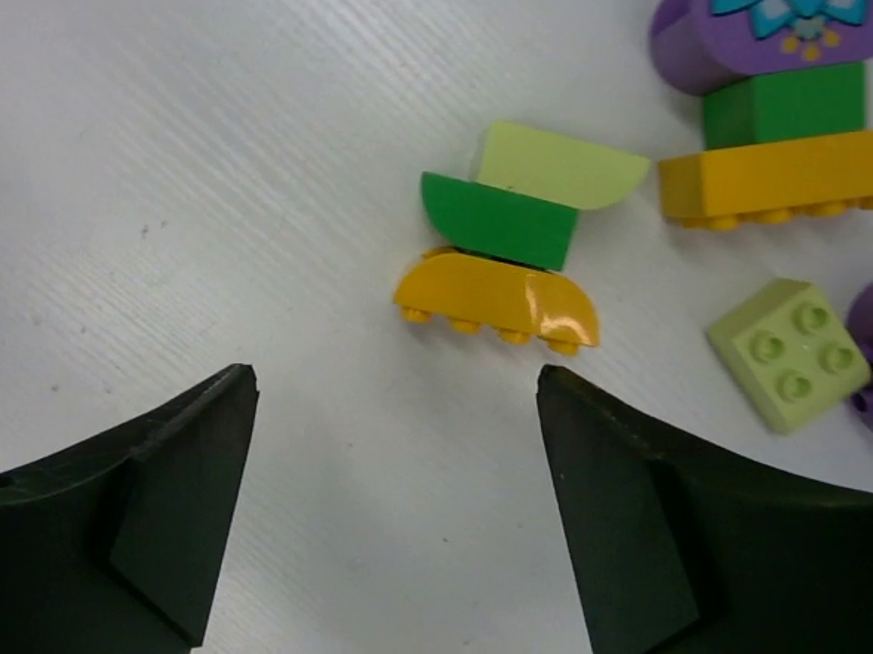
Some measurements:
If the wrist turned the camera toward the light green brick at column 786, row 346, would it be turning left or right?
right
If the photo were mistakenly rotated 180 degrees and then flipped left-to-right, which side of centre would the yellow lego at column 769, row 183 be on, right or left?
right
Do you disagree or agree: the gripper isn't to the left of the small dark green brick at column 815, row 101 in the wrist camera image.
disagree
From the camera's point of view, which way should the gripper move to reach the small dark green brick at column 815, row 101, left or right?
right
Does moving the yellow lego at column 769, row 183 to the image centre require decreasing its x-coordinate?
yes
